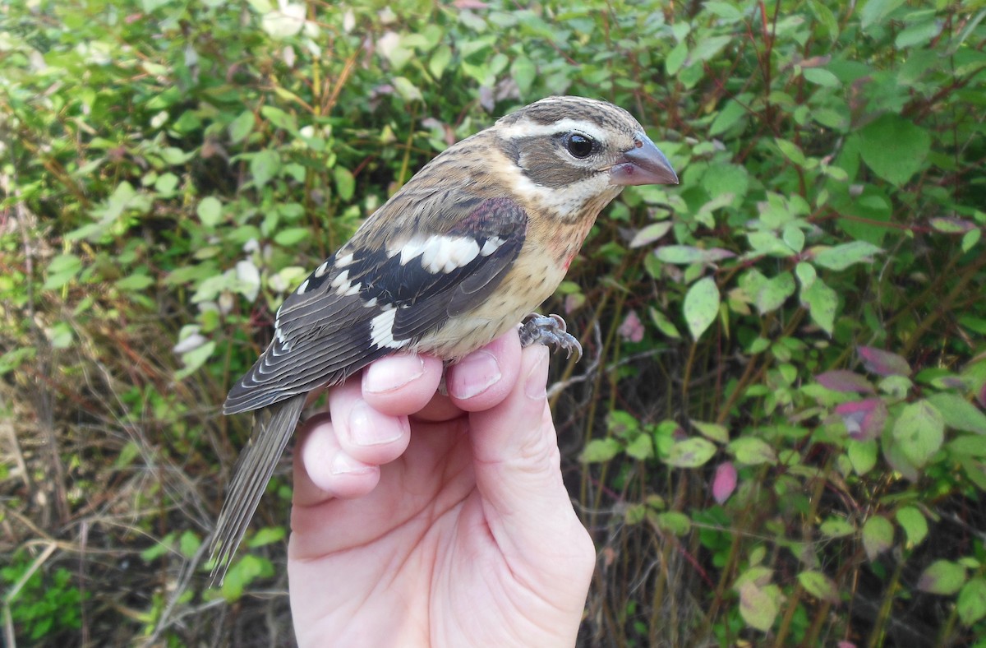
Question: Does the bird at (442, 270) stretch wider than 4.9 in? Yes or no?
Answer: no

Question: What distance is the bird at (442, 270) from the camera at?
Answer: The bird at (442, 270) sits about 19 cm away.

